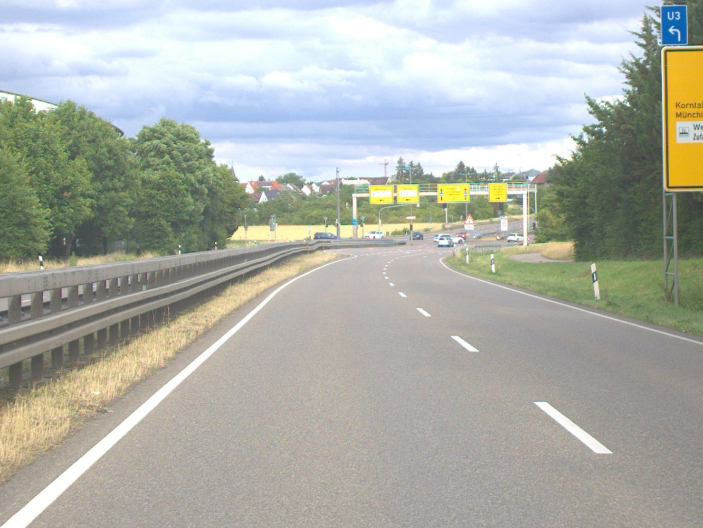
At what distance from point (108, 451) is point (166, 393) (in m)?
4.67

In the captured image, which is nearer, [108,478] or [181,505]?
[181,505]

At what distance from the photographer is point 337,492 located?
11.0 meters

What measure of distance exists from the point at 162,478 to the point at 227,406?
493 cm

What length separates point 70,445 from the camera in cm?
1316

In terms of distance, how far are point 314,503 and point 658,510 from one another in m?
1.96

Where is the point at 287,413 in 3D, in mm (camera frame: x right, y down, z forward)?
(-558, 1302, 15899)

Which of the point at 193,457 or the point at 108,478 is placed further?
the point at 193,457

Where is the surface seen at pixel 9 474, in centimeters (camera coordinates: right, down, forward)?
(-214, 131, 1132)

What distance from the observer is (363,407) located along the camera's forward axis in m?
16.4

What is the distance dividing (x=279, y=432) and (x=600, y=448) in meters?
2.62

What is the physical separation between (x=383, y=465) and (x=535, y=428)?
265 centimetres

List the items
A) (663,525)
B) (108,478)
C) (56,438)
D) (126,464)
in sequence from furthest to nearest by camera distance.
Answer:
(56,438) > (126,464) > (108,478) > (663,525)

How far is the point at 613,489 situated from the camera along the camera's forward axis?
36.4ft

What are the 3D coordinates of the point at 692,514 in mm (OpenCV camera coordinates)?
(1917, 1396, 10153)

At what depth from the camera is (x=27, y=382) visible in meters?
18.0

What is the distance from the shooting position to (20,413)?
15.2m

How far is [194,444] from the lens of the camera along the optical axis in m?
13.4

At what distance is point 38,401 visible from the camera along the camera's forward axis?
15729mm

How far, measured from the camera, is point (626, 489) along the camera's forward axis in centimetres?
1106

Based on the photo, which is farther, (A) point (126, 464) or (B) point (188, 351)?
(B) point (188, 351)

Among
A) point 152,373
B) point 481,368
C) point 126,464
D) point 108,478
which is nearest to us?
point 108,478

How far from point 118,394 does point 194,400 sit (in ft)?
2.33
